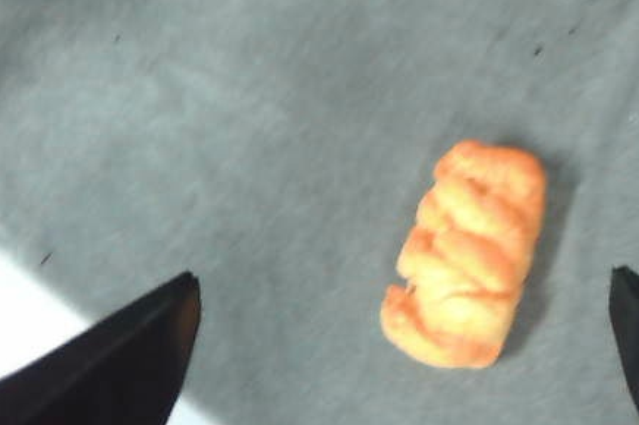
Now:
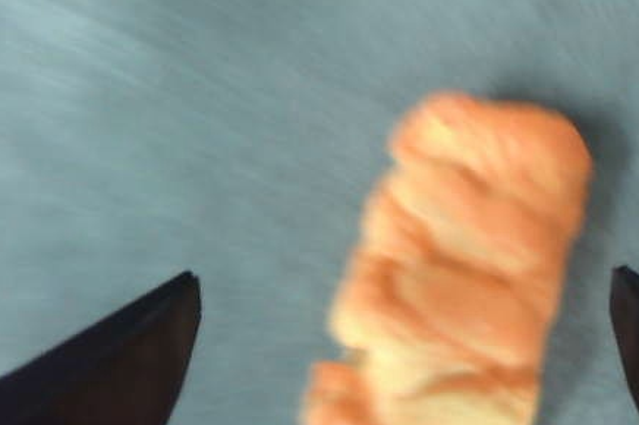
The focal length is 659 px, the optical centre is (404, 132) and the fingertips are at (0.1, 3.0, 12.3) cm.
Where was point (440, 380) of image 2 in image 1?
[455, 292]
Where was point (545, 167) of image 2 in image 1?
[519, 181]
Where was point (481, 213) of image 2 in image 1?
[480, 204]
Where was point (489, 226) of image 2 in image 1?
[485, 211]
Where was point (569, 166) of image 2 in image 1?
[532, 181]
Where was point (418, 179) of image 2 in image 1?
[446, 187]
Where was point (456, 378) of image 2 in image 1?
[464, 292]
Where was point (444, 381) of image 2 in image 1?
[457, 293]
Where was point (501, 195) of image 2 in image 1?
[492, 195]
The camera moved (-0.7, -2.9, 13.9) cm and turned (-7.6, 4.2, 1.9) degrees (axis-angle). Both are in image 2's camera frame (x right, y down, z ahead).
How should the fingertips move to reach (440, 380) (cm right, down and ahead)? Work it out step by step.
Match in image 1: (455, 292)
Lens distortion: small
Corrected for the turn = (455, 292) rotated by (7.6, -4.2, -1.9) degrees = (410, 201)
Disparity in y = 201 - 380 = -179 px
Pixels from centre = 201 - 132 = 69 px
Depth = (focal length · move down - pixels from centre · move ahead) / disparity = (659 · (-2.9) - 69 · 13.9) / (-179) = (-1911.1 - 959.1) / (-179) = -2870.2 / (-179) = 16.0 cm
Right of the camera = (x - centre x) · depth / focal length = (440 - 404) · 16.0 / 659 = 0.9 cm
Down from the camera = (y - centre y) · depth / focal length = (380 - 132) · 16.0 / 659 = 6.0 cm
Offset = (right, down, depth) - fingertips = (0.9, 6.0, 16.0) - (0.1, 3.0, 12.3) = (0.8, 3.0, 3.7) cm
Between the fingers? no
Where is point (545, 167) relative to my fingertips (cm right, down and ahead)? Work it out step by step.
Match in image 1: (519, 181)
Lens distortion: small
Corrected for the turn = (519, 181) rotated by (7.6, -4.2, -1.9) degrees = (470, 90)
Disparity in y = 90 - 167 = -77 px
Pixels from centre = 90 - 132 = -42 px
Depth = (focal length · move down - pixels from centre · move ahead) / disparity = (659 · (-2.9) - (-42) · 13.9) / (-77) = (-1911.1 - (-583.8)) / (-77) = -1327.3 / (-77) = 17.2 cm
Right of the camera = (x - centre x) · depth / focal length = (545 - 404) · 17.2 / 659 = 3.7 cm
Down from the camera = (y - centre y) · depth / focal length = (167 - 132) · 17.2 / 659 = 0.9 cm
Offset = (right, down, depth) - fingertips = (3.7, 0.9, 17.2) - (0.1, 3.0, 12.3) = (3.6, -2.1, 4.9) cm
Between the fingers? no
